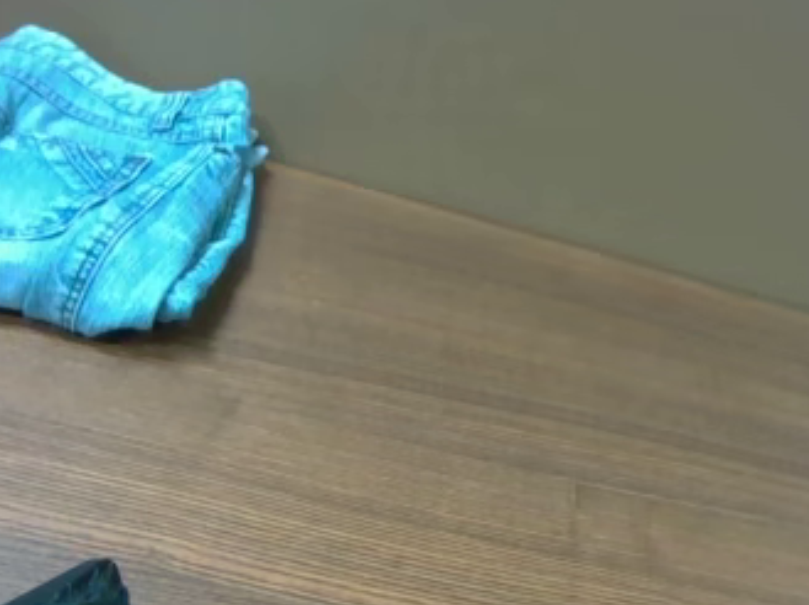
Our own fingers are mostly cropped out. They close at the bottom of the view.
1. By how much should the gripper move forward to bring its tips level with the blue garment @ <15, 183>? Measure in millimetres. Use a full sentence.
The approach depth from the fingertips to the blue garment @ <15, 183> is about 337 mm.
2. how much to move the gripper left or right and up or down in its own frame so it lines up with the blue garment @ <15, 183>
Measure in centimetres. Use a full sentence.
The alignment correction needed for the blue garment @ <15, 183> in gripper coordinates is 26.9 cm to the left and 4.8 cm down.
